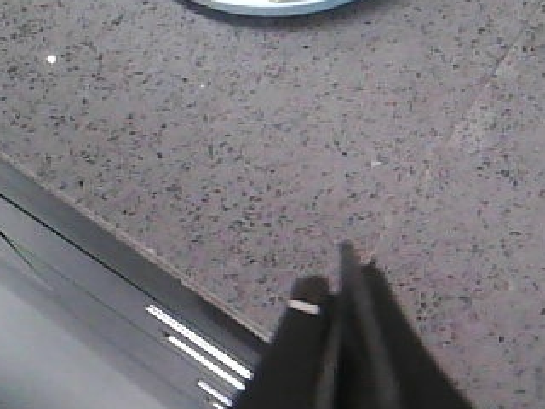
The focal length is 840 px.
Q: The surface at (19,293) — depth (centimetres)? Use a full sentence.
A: Seen from the camera, the surface at (19,293) lies at a depth of 119.3 cm.
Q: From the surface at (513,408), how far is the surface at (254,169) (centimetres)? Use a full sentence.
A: The surface at (513,408) and the surface at (254,169) are 14.0 cm apart.
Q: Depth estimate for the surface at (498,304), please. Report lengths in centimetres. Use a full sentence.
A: From the lens, the surface at (498,304) is about 33.3 cm away.
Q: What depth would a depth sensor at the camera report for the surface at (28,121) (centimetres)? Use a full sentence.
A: The depth of the surface at (28,121) is 38.1 cm.
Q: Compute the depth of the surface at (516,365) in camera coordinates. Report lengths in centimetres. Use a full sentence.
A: The photo places the surface at (516,365) at a depth of 32.3 cm.
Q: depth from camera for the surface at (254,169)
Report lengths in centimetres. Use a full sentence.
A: Seen from the camera, the surface at (254,169) lies at a depth of 36.4 cm.
